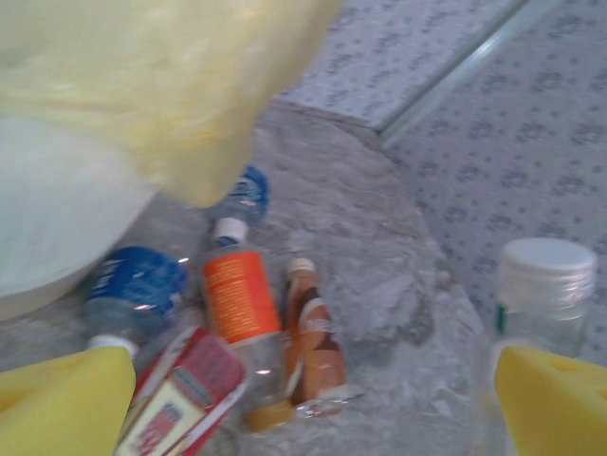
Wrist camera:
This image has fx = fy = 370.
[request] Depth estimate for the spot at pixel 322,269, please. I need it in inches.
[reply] roughly 19.2 inches
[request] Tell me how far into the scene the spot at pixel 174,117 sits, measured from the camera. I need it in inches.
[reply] roughly 5.0 inches
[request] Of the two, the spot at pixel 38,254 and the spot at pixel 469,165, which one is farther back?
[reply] the spot at pixel 469,165
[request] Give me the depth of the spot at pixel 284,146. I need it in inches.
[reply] roughly 22.6 inches
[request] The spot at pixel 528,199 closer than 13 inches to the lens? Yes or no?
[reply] no
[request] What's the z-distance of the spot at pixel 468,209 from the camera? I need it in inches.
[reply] roughly 29.4 inches
